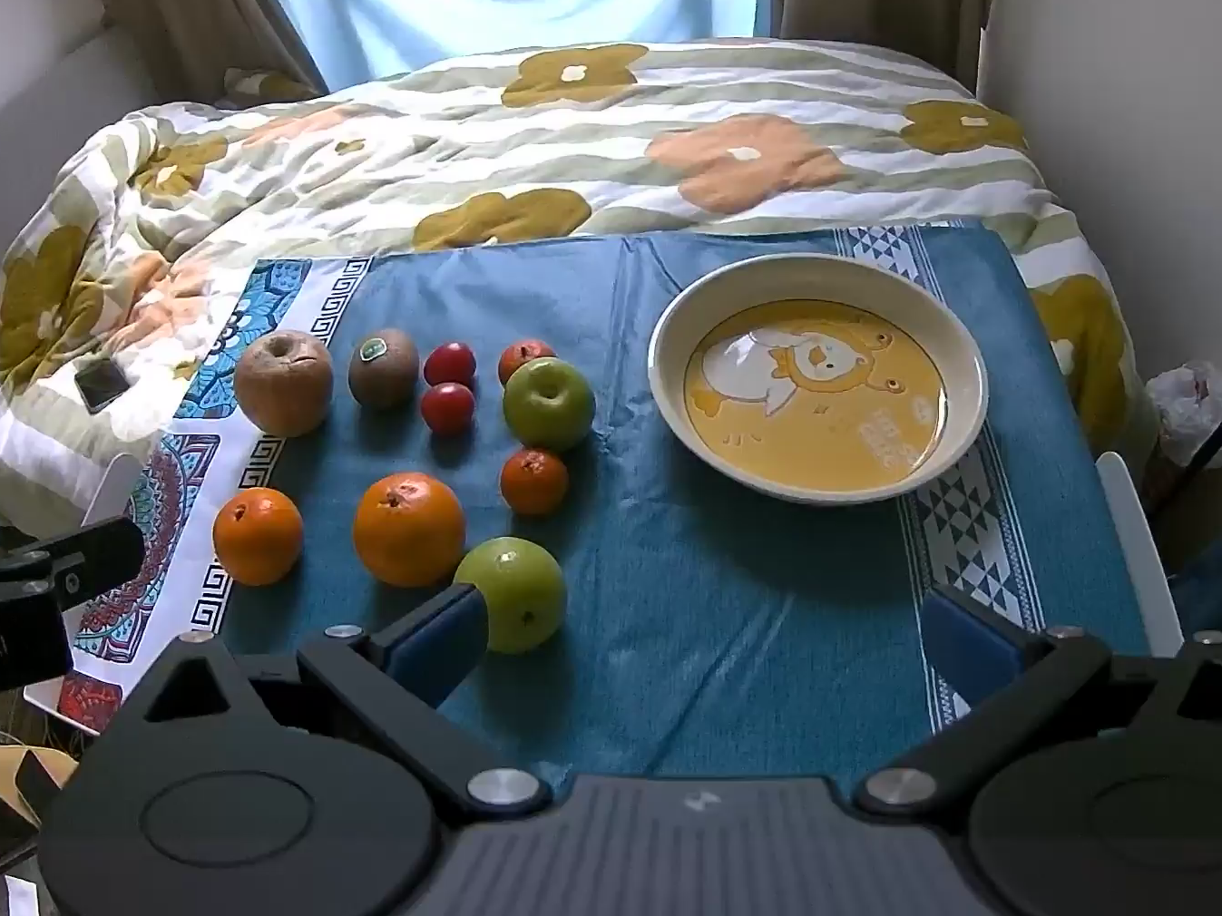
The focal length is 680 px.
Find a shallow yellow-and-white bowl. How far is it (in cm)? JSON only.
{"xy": [733, 288], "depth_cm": 44.2}
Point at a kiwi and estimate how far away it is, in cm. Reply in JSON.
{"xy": [385, 362], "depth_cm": 39.4}
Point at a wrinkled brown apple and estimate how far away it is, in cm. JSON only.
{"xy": [284, 370], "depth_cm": 36.2}
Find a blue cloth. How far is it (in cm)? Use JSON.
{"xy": [738, 632], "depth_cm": 31.6}
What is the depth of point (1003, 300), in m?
0.456
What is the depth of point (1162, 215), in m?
0.828
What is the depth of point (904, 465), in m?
0.369
